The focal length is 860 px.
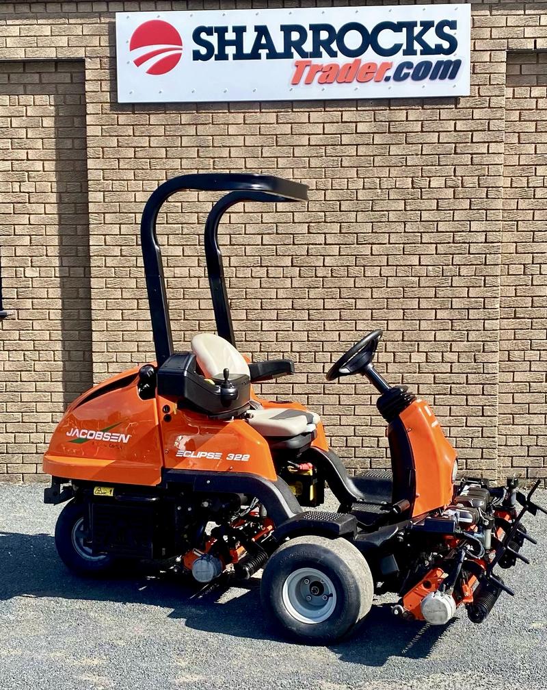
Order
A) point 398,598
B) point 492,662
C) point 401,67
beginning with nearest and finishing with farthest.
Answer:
point 492,662, point 398,598, point 401,67

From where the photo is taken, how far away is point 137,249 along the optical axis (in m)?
7.13

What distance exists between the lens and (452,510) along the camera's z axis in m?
4.39

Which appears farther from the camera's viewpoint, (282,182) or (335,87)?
(335,87)

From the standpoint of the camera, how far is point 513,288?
709 centimetres

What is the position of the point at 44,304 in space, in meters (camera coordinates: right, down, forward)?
(-1.95, -0.34, 7.32)

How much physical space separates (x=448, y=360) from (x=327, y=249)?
1349 mm

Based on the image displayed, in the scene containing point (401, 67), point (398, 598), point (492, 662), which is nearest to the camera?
point (492, 662)

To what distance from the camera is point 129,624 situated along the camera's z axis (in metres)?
4.58

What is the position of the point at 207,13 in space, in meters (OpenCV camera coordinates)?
(-0.53, -2.65, 6.87)

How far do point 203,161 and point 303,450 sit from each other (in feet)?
9.76

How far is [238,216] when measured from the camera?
7.07m

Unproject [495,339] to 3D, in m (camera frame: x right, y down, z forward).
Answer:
(1.81, -0.05, 7.01)

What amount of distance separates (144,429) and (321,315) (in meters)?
2.62

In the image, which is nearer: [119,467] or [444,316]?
[119,467]

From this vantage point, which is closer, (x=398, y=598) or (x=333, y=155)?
(x=398, y=598)

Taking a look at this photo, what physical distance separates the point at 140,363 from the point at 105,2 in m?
2.96

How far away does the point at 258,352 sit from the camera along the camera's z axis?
7.19 meters

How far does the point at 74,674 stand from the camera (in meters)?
4.00

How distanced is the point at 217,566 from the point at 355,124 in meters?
3.85

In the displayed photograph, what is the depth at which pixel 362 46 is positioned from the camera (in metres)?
6.84

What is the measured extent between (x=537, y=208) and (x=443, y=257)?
2.88 feet

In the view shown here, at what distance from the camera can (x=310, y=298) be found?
23.3ft
